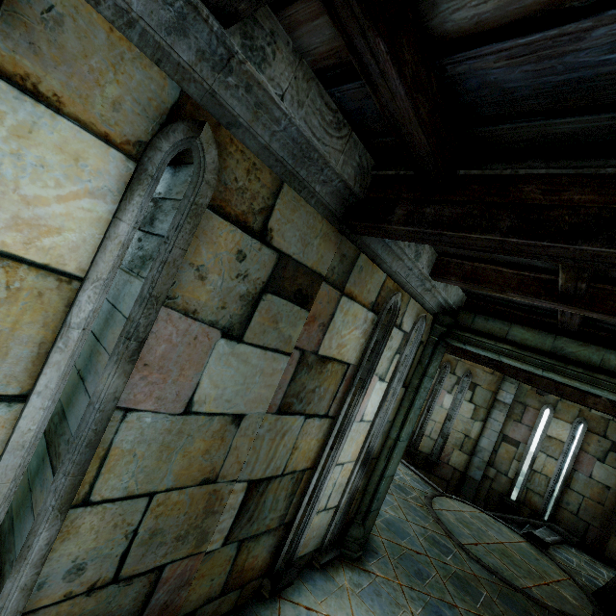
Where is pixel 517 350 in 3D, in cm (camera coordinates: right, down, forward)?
(286, 59, 421)

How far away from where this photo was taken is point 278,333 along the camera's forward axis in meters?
2.53

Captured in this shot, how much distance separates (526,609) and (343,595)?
377cm

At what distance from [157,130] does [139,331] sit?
3.45 ft

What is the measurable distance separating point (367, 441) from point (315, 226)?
311 cm

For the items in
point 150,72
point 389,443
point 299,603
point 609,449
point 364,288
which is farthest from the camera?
point 609,449

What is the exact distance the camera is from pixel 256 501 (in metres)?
2.94

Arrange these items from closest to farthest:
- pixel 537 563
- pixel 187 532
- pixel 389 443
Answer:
1. pixel 187 532
2. pixel 389 443
3. pixel 537 563

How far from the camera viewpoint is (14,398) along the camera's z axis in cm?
144

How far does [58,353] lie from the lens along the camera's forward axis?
1.48m

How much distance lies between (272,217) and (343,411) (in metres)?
2.36

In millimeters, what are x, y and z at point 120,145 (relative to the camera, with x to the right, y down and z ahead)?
(-889, -770, 1462)

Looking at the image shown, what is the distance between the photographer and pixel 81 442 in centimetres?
168

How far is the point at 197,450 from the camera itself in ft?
7.48

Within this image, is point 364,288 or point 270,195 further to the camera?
point 364,288

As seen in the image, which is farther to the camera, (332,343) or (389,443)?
(389,443)

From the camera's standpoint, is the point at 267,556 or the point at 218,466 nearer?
the point at 218,466

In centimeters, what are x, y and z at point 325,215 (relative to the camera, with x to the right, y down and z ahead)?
(15, -76, 254)

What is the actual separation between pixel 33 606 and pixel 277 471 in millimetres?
1805

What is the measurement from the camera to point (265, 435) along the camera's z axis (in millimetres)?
2760

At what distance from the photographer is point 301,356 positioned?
2816 mm

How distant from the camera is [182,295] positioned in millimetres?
1874

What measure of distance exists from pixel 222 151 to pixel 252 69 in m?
0.44
